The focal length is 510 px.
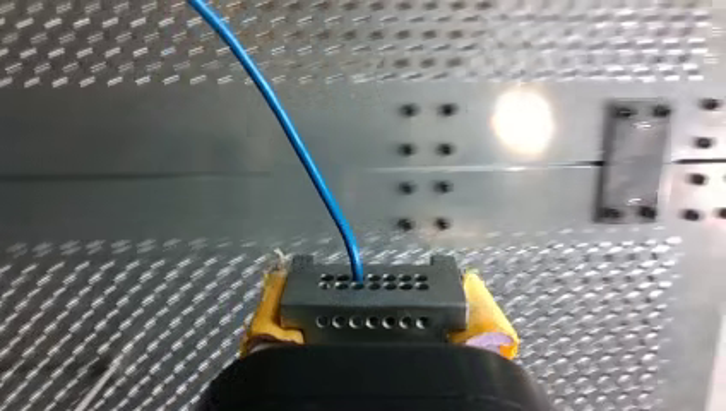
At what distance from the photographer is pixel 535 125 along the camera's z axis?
0.408m

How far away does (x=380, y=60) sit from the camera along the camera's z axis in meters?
0.389

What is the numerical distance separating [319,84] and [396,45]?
0.212 ft

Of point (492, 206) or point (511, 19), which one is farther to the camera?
point (492, 206)

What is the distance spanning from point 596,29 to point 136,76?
1.136ft

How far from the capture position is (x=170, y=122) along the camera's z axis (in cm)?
39.0

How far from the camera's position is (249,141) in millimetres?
397

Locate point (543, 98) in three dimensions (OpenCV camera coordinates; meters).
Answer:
(0.139, -0.095, 0.403)

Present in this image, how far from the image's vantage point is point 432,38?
38.7cm

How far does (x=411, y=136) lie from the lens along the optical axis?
15.89 inches

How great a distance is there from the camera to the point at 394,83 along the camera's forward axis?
393 mm

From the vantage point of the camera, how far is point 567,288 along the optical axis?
44.3 cm

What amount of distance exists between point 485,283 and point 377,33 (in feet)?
0.721

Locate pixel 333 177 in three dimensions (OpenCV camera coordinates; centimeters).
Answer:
(-2.6, -3.4, 40.7)

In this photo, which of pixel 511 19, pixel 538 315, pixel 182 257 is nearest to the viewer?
pixel 511 19

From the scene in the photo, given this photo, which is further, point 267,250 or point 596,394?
point 596,394

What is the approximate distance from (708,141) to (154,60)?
1.434 feet

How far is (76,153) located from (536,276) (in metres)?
0.380

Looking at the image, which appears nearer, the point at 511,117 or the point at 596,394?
the point at 511,117

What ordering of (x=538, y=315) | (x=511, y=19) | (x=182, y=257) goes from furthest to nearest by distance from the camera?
(x=538, y=315)
(x=182, y=257)
(x=511, y=19)

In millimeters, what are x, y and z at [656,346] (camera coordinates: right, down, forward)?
(260, 113, 461)

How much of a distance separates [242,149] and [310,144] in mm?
53

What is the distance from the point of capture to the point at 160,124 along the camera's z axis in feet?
1.278
